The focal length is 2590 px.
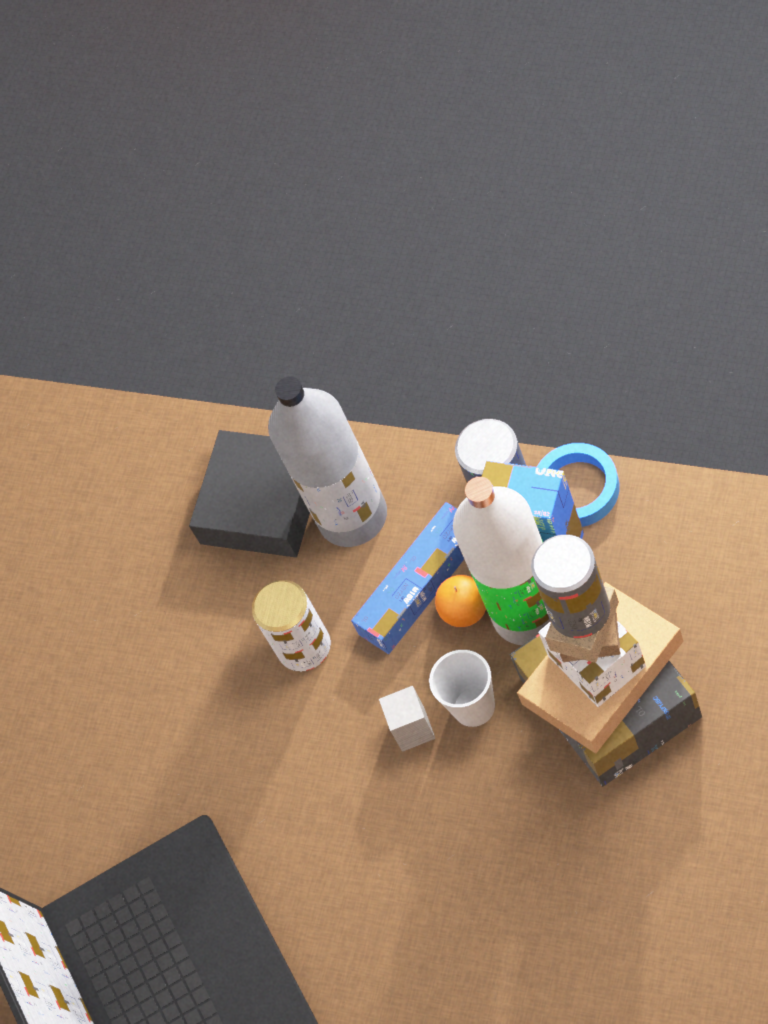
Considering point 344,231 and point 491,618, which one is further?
point 344,231

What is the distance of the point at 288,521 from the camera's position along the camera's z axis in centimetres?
311.4

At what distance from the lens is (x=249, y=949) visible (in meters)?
2.92

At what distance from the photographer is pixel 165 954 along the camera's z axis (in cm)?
293.3

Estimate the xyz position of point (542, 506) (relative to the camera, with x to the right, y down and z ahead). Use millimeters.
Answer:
(179, -6, 2926)

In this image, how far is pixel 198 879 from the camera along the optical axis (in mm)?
2968

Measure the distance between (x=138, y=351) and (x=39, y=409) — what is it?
1.11 metres

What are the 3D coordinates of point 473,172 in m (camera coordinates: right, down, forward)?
(0.154, -0.583, 4.449)

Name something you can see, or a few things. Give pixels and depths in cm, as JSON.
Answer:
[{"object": "can", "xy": [571, 586], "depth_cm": 264.8}]

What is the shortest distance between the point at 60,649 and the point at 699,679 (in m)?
0.78

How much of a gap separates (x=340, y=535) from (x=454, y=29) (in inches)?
68.55

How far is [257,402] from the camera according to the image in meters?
4.33

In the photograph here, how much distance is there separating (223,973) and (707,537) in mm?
754

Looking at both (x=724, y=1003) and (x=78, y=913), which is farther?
(x=78, y=913)

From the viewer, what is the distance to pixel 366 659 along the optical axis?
306.3cm

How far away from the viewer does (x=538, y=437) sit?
4.18 metres

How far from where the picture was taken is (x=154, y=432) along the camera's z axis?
10.749 ft

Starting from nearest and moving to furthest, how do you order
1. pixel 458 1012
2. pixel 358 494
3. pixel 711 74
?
pixel 458 1012
pixel 358 494
pixel 711 74
